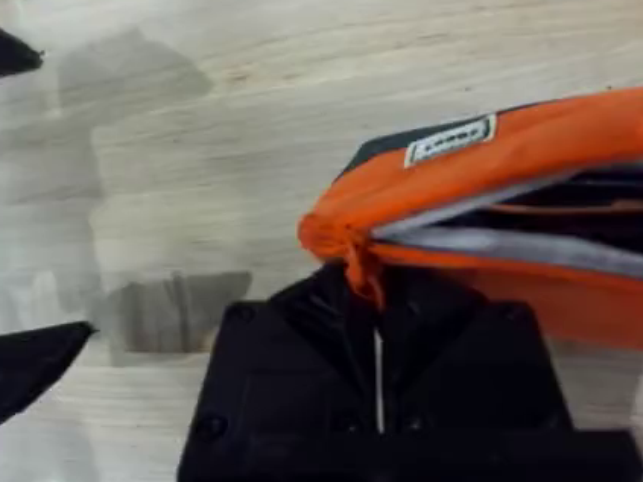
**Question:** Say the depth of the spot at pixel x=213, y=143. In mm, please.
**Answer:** 306 millimetres

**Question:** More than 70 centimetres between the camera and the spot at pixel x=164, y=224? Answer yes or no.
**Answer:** no

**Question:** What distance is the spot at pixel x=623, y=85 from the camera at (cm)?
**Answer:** 22.4 centimetres

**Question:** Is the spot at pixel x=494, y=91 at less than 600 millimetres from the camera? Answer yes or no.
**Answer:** yes

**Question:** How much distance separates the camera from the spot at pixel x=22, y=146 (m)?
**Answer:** 0.360 metres

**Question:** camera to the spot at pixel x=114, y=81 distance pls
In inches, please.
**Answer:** 13.0 inches

